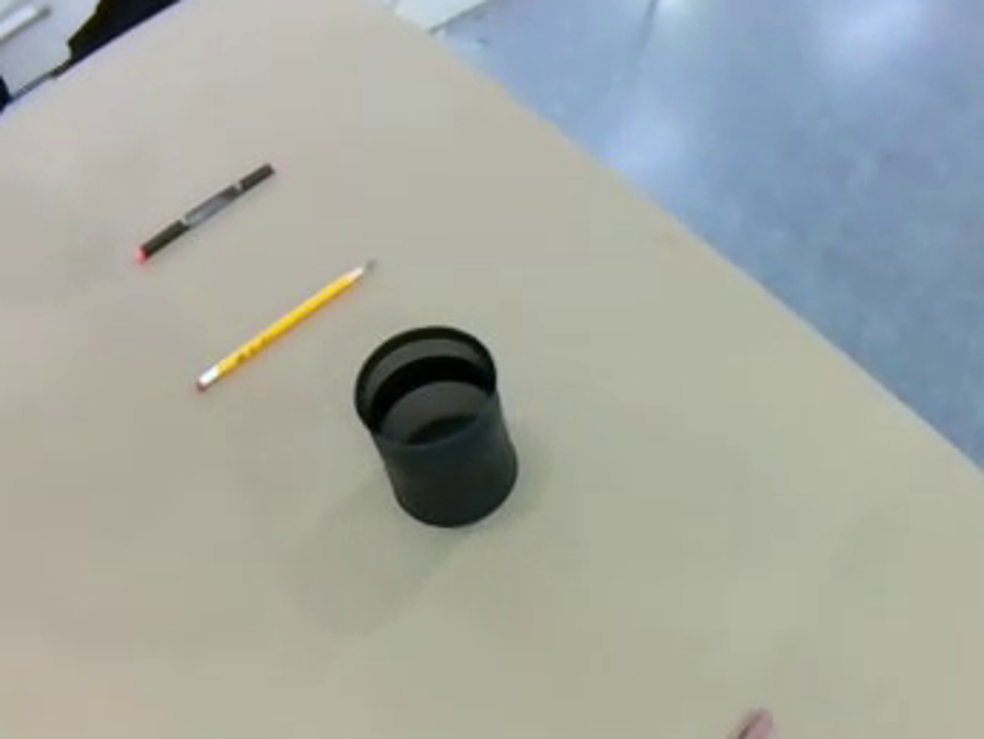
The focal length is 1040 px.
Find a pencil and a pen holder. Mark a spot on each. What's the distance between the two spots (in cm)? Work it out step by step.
Pencil: at (757, 723), depth ≈ 56.7 cm
Pen holder: at (454, 452), depth ≈ 56.6 cm
Difference in the image plane ≈ 22.6 cm
Depth difference = 56.7 - 56.6 = 0.1 cm
Total distance = √(difference in the image plane² + depth difference²) = √(22.6² + 0.1²) = 22.6 cm
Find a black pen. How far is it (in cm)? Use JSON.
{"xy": [221, 201], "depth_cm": 78.0}
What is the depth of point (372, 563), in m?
0.63
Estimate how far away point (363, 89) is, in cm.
83.9
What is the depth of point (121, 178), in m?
0.81
